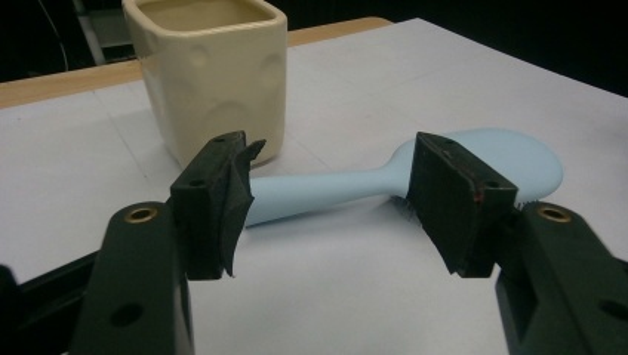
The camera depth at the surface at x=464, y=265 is 3.3 inches.
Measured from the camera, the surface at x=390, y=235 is 8.4 inches away.
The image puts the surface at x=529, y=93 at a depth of 15.3 inches.
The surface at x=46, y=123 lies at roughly 10.7 inches from the camera.
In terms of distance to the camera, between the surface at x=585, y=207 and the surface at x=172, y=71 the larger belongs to the surface at x=585, y=207.
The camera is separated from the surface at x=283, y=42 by 7.9 inches.
